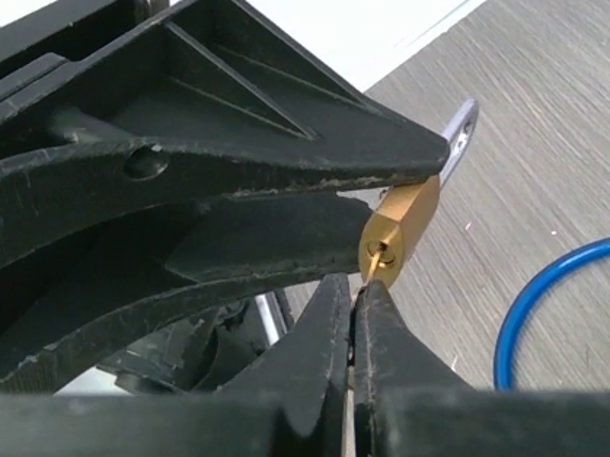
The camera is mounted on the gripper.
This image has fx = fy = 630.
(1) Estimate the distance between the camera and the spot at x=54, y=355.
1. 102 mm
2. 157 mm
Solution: 2
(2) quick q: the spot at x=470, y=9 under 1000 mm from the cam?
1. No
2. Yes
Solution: 2
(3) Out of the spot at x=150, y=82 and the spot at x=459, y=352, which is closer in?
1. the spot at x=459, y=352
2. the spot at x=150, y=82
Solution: 2
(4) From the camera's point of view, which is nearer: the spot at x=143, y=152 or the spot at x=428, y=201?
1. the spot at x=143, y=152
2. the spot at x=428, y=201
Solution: 1
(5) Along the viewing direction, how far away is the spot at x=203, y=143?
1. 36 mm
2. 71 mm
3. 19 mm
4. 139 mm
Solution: 4
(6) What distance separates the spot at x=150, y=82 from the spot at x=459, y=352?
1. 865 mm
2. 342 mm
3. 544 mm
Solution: 2
